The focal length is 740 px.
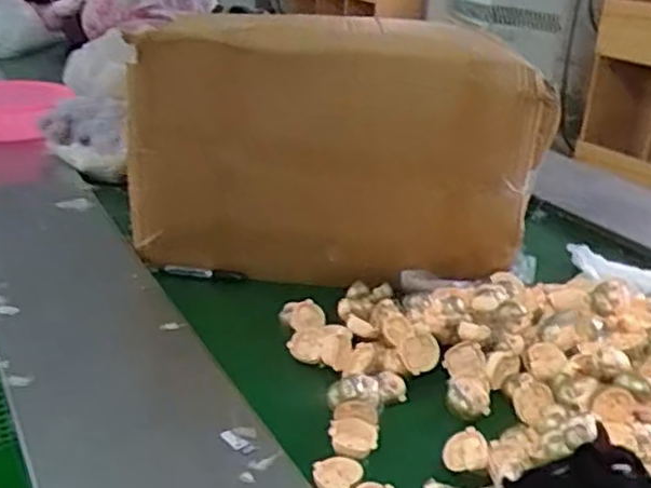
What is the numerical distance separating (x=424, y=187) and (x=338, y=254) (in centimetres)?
17.1

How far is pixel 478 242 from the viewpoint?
1.136 metres

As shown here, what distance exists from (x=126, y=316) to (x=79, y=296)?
0.289 feet

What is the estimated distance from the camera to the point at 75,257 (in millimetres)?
1134

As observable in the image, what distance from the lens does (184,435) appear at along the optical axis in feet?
2.602

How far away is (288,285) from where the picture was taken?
1.153 metres

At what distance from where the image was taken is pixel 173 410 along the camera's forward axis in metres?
0.838

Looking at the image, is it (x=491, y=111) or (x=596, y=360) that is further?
(x=491, y=111)

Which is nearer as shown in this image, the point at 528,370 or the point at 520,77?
the point at 528,370

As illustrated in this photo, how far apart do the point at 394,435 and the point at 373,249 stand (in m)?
0.371

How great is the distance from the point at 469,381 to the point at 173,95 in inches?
22.14

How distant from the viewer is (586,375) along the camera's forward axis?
0.844 metres

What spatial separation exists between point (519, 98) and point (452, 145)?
0.114m

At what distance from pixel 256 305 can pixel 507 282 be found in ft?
1.259

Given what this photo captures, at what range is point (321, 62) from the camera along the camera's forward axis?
102.1 centimetres

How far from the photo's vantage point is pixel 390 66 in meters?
1.039

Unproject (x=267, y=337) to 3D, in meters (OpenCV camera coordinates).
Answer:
(-0.082, 0.131, 1.035)

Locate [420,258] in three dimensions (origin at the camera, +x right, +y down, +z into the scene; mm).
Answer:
(149, 23, 1161)

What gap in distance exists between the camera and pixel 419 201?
112.9cm

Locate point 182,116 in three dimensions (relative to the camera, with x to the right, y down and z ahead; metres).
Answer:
(-0.206, -0.185, 1.064)

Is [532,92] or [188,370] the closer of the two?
[188,370]
